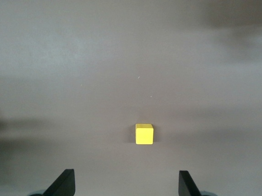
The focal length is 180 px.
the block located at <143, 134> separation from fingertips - 35.3cm
